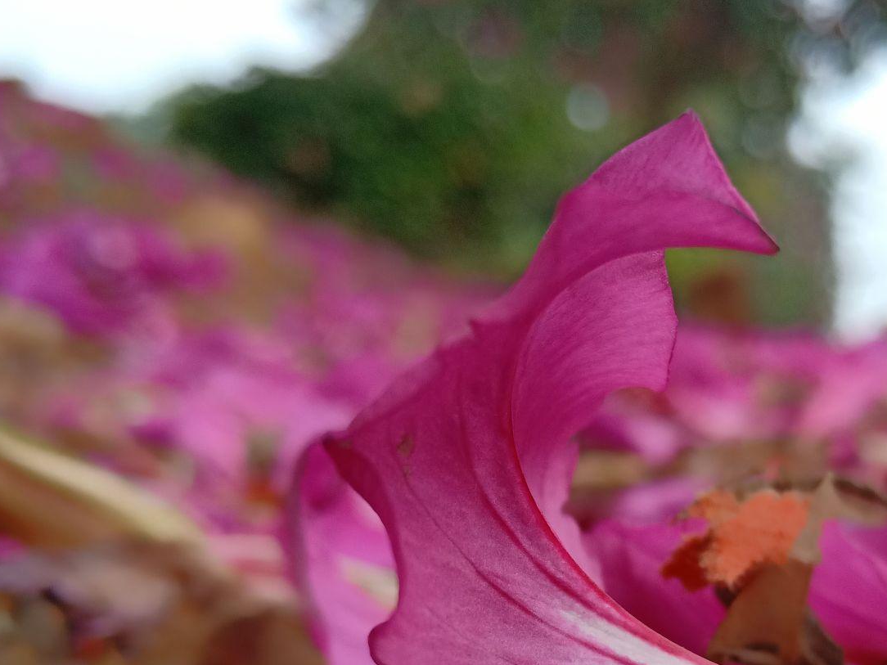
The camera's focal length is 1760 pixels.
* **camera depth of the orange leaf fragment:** 162 millimetres.
